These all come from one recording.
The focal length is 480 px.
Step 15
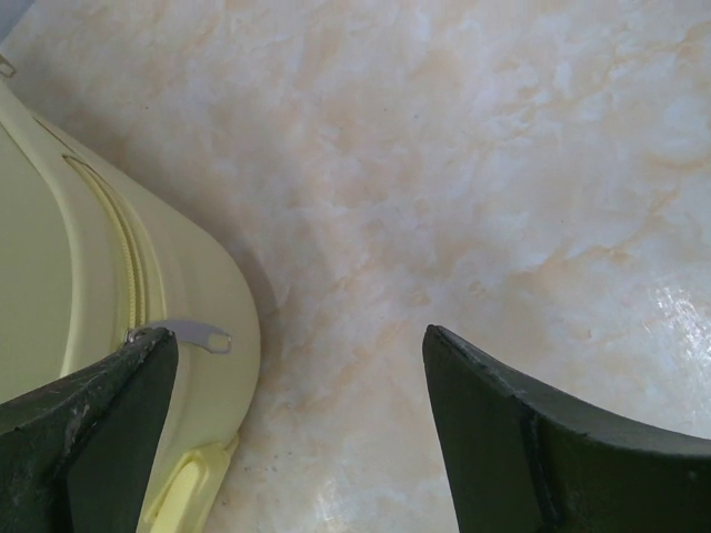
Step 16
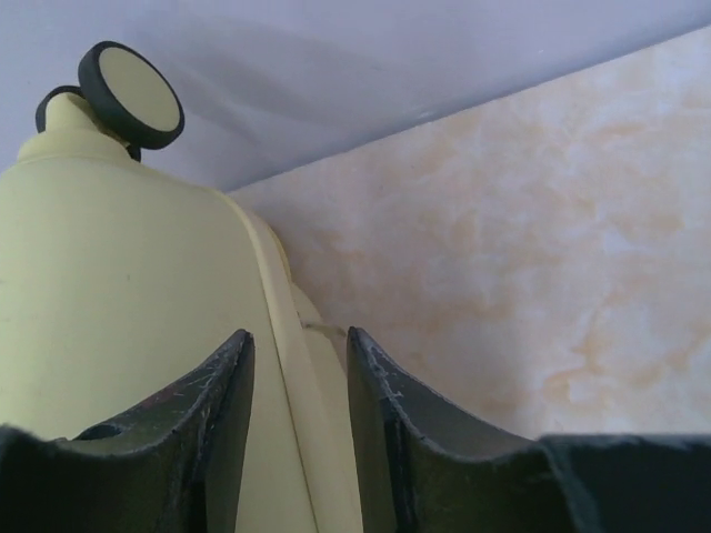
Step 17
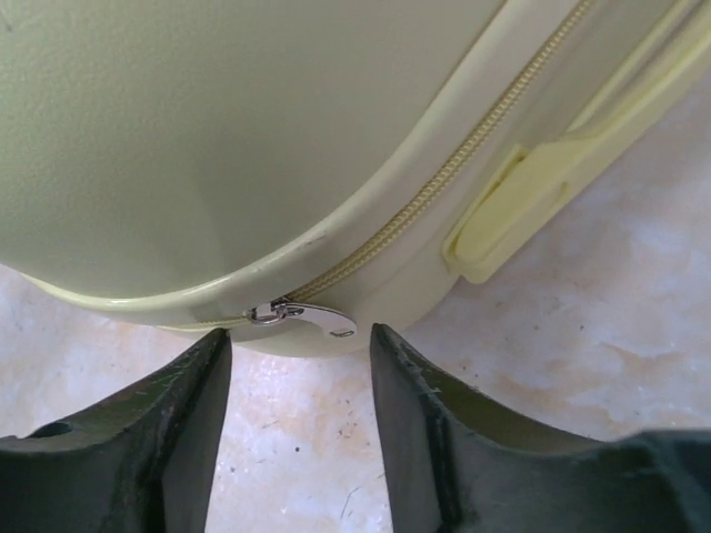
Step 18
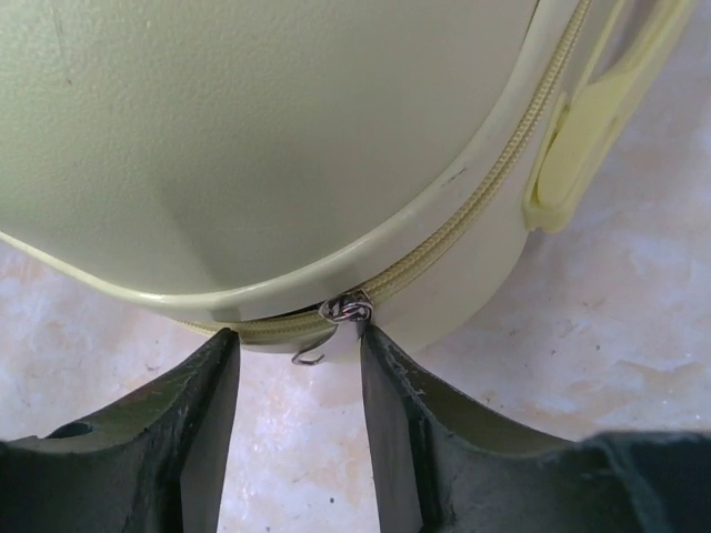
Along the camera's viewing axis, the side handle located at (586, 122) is 15 centimetres out.
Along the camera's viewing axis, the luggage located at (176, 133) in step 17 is 9 centimetres out.
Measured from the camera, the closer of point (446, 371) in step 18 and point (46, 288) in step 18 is point (446, 371) in step 18.
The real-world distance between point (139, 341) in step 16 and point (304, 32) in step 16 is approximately 18 centimetres.
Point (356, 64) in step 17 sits 10 centimetres from the camera.
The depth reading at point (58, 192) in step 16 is 18 centimetres.
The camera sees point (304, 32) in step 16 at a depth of 25 centimetres.
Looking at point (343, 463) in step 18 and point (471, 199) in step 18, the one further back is point (343, 463) in step 18.
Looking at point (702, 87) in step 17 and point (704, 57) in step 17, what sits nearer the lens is point (704, 57) in step 17.
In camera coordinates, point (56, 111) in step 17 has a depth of 8 centimetres.
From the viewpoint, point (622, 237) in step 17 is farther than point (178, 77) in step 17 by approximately 14 centimetres.
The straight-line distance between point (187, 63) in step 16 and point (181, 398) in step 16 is 23 centimetres.
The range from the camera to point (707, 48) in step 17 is 16 centimetres.
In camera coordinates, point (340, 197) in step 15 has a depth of 29 centimetres.
